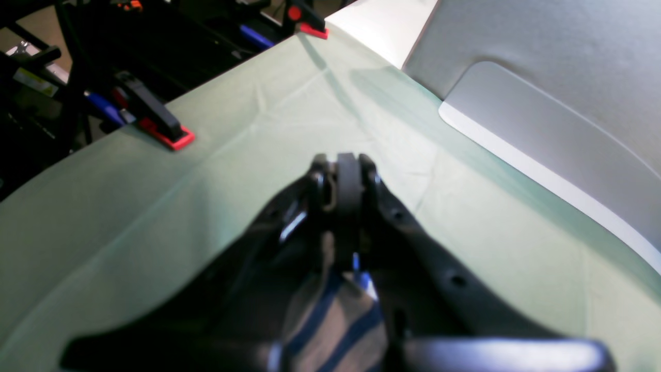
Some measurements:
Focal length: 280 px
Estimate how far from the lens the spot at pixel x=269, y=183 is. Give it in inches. Roughly 12.9 in from the viewpoint.
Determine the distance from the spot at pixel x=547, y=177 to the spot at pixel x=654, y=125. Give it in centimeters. 14.8 cm
